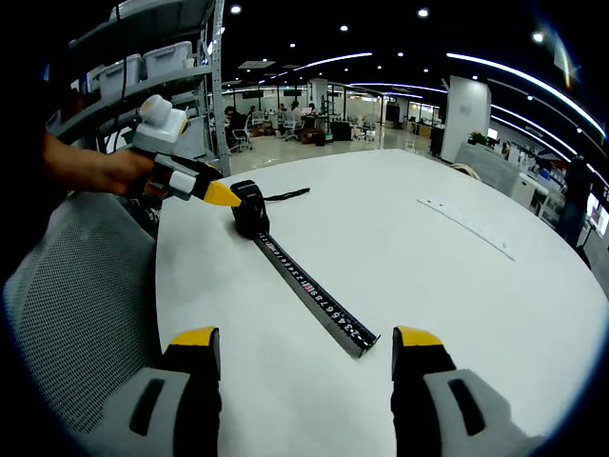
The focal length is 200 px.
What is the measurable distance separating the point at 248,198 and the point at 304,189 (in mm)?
196

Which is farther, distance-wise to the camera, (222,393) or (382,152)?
(382,152)

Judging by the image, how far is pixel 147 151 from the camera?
0.187 m

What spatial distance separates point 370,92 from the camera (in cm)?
522.7

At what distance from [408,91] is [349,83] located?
2.026 metres

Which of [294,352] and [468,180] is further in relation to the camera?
[468,180]

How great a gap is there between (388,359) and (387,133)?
6.419 m

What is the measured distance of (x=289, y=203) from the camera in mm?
436

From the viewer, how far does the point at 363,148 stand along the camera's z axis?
429.9 cm

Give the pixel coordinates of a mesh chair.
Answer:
(77, 305)

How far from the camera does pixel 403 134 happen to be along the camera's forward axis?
205.80 inches

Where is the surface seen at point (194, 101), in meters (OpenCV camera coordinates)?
(-1.237, -1.458, 1.560)

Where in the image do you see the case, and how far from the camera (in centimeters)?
(250, 210), 31.2 centimeters

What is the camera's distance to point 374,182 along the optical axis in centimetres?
54.9

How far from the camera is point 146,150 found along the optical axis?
0.185m

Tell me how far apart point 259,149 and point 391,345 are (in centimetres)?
482.1

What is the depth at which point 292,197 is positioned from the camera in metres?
0.460

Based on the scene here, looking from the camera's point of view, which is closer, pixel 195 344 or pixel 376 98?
pixel 195 344

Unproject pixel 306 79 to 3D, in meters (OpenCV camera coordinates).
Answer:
(-0.051, -5.179, 5.198)
